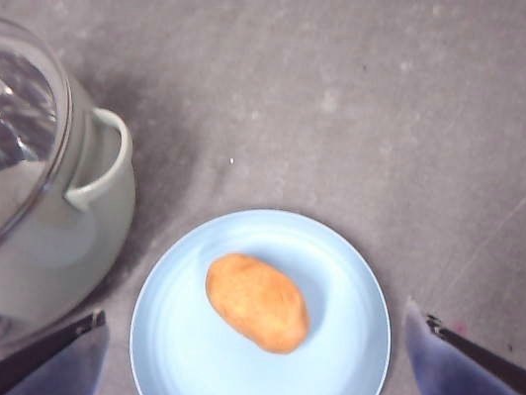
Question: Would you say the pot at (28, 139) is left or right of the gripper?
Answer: left

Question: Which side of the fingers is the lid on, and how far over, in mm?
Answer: left by 224 millimeters

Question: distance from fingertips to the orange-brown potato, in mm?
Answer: 183 millimeters

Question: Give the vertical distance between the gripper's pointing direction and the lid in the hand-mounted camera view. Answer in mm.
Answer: up by 51 millimeters

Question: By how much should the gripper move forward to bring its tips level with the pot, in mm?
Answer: 311 millimeters

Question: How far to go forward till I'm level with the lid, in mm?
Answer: 296 millimeters

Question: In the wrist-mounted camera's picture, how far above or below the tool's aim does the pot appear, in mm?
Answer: up by 5 millimeters

